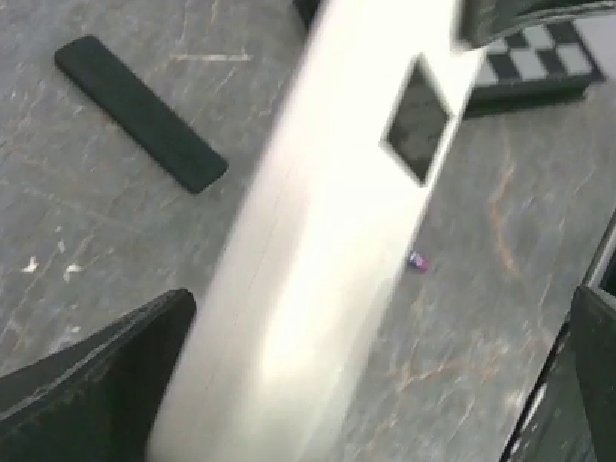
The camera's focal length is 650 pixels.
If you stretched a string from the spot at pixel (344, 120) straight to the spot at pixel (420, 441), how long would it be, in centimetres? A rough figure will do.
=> The actual distance between the spot at pixel (344, 120) and the spot at pixel (420, 441) is close to 42 centimetres.
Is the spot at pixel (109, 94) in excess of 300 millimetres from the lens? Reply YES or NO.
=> YES
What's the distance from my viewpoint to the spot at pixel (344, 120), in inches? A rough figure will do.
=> The range from the camera to the spot at pixel (344, 120) is 4 inches.
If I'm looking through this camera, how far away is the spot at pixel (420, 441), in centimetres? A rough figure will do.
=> The spot at pixel (420, 441) sits 48 centimetres from the camera.
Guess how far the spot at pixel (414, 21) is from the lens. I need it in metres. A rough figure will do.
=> In camera coordinates, the spot at pixel (414, 21) has a depth of 0.11 metres.
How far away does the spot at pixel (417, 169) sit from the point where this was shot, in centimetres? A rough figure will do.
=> From the viewpoint of this photo, the spot at pixel (417, 169) is 12 centimetres away.
